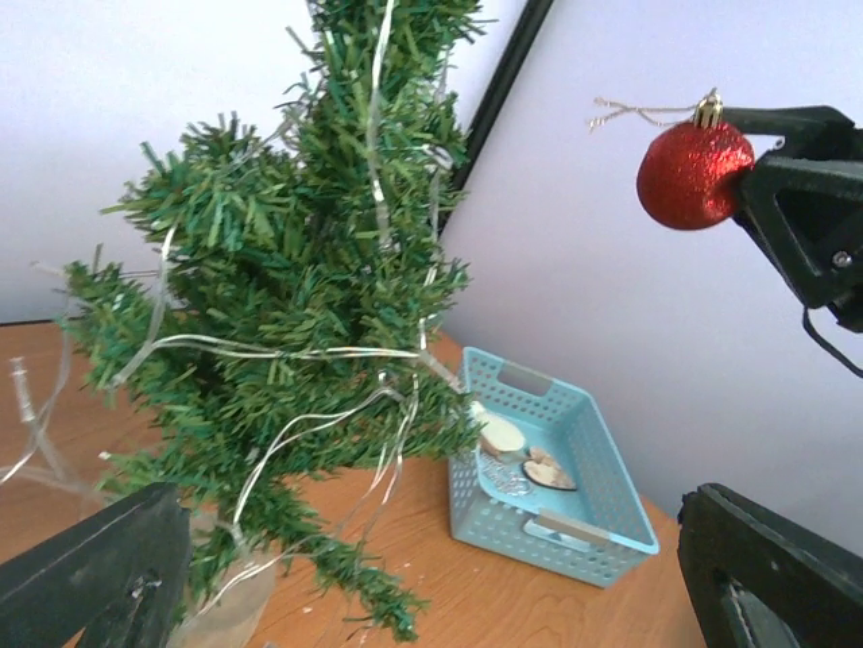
The Euclidean distance from the gripper fingertips to the tree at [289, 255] is 0.173 m.
On the wrist cam picture, the red glitter ball is away from where the fingers aim, vertically, by 0.040 m up.
The distance from the camera to the red glitter ball is 0.222 m.
Measured sideways from the fingers, the position of the red glitter ball is 0.110 m right.
